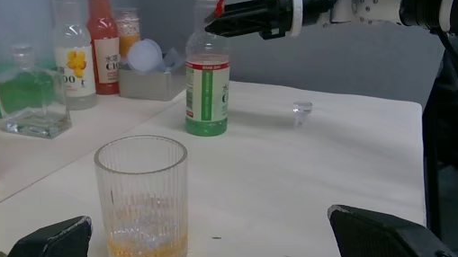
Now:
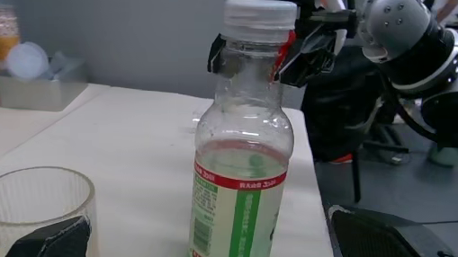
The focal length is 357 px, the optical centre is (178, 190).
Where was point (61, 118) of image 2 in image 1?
[170, 106]
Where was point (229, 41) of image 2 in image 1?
moved
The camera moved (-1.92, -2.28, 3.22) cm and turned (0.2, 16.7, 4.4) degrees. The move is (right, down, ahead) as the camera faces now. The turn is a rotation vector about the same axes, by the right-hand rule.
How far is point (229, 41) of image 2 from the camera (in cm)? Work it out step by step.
In image 1: it moved, so can't triangulate
Depth ≈ 19.4 cm
